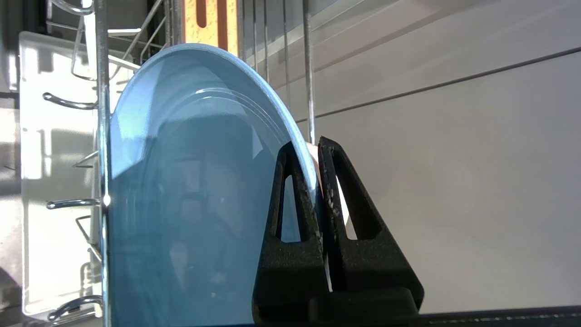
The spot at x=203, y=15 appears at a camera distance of 23.2 centimeters.
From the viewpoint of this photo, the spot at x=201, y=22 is 23.1 centimeters away.
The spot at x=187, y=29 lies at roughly 22.6 centimeters from the camera.
